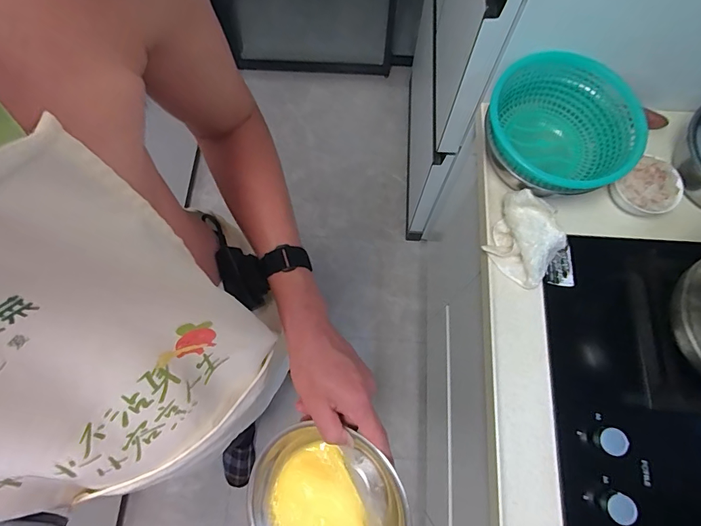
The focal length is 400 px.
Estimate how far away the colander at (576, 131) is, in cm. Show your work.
Edge pixels: (485, 124), (648, 125)
Actual size ≈ 29.7 cm
Size in the image = √((648 − 485)² + (125 − 124)²) = 163 px
Distance = focal length × actual size ÷ size in the image = 400 × 29.7 ÷ 163 = 72.9 cm
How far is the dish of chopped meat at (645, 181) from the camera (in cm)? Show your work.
Edge pixels: (622, 210), (673, 166)
Actual size ≈ 12.3 cm
Size in the image = √((673 − 622)² + (210 − 166)²) = 67 px
Distance = focal length × actual size ÷ size in the image = 400 × 12.3 ÷ 67 = 73.4 cm
